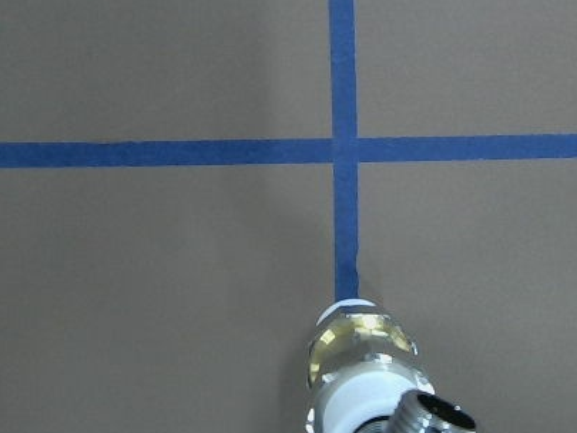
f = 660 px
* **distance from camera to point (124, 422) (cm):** 28.1
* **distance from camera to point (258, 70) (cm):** 25.6
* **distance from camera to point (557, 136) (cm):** 25.7
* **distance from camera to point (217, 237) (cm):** 26.7
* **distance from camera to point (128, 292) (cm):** 27.2
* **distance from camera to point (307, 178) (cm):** 26.3
